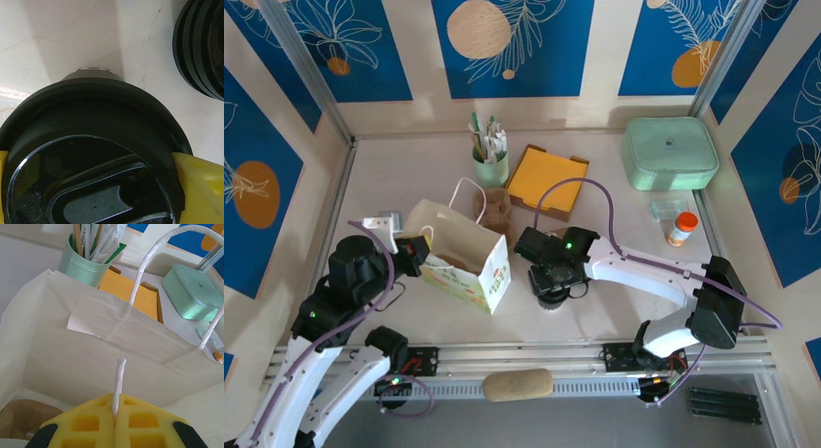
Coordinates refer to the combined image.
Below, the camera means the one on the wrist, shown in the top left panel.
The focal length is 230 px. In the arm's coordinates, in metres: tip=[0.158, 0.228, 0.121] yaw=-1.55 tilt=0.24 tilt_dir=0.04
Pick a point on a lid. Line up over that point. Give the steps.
Lid: at (94, 177)
Going straight down, the gripper lands at: (90, 165)
Gap right in the image: about 0.001 m
Gap up in the image: about 0.005 m (measured parallel to the ground, though from here the point appears below the landing spot)
Image right, in the arm's axes = (cos(yaw), sin(yaw)) = (cos(-1.55), sin(-1.55)) = (0.021, -1.000)
Image up, in the arm's axes = (-sin(yaw), cos(yaw)) = (1.000, 0.021)
Move = gap right * image right + gap up * image up = 0.001 * (0.021, -1.000) + 0.005 * (1.000, 0.021) = (0.005, -0.001) m
Goal = tip + move = (0.158, 0.228) + (0.005, -0.001) = (0.163, 0.227) m
Length of the move = sqrt(0.005^2 + (-0.001)^2) = 0.005 m
Lined up before the move (within 0.02 m)? 0.005 < 0.02, so yes
